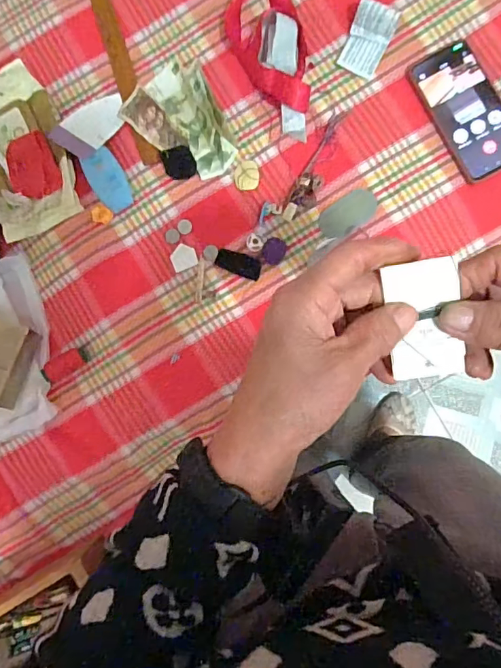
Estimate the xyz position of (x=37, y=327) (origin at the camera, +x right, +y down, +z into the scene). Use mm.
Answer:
(-282, -9, 645)

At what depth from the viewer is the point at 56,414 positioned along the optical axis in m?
0.611

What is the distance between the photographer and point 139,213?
2.053 ft

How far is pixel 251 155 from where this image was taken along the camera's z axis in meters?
0.612

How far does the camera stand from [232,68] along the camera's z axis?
2.047ft

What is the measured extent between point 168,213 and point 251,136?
0.473 feet

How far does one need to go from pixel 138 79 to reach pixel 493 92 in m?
0.443

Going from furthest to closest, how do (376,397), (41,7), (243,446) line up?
1. (376,397)
2. (41,7)
3. (243,446)

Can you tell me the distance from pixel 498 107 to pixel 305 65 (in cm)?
23.7

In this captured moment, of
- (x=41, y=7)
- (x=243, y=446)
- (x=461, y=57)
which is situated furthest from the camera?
(x=41, y=7)

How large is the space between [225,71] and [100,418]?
47.3 cm

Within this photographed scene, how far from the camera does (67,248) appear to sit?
0.633m

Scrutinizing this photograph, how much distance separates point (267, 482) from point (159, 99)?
53.8 cm

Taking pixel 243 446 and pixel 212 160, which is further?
pixel 212 160

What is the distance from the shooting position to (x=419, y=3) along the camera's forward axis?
58.9 centimetres

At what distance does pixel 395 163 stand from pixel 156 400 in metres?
0.415

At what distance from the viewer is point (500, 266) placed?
0.266 m

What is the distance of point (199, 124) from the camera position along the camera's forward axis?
609mm

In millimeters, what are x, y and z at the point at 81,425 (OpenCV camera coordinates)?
(-213, 115, 617)

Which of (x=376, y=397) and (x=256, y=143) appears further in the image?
(x=376, y=397)

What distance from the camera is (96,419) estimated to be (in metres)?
0.617

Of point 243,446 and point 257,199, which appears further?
point 257,199

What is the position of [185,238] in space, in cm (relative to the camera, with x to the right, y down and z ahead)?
(-8.2, -12.2, 61.7)
